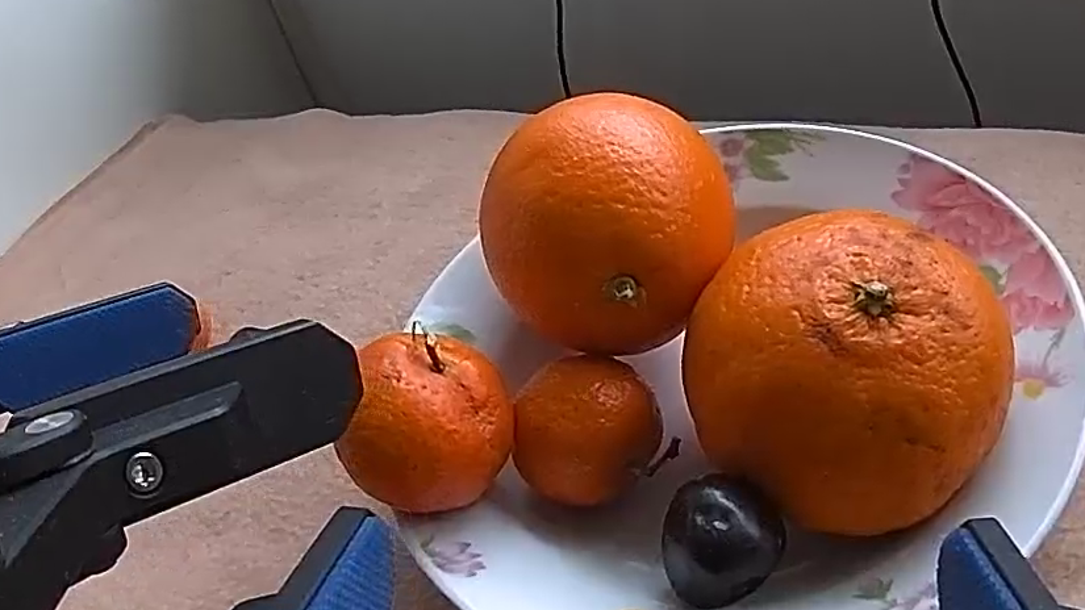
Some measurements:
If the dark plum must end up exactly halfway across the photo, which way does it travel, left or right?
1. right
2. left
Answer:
2
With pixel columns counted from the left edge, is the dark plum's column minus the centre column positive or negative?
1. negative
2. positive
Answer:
2
